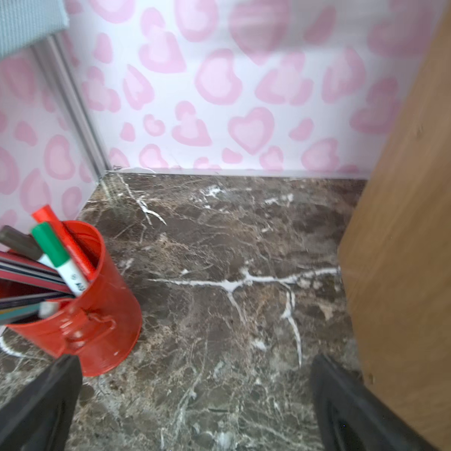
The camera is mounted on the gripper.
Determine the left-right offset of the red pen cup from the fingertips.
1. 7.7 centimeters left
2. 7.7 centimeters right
1.
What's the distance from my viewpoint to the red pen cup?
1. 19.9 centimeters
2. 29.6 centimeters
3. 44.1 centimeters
1.
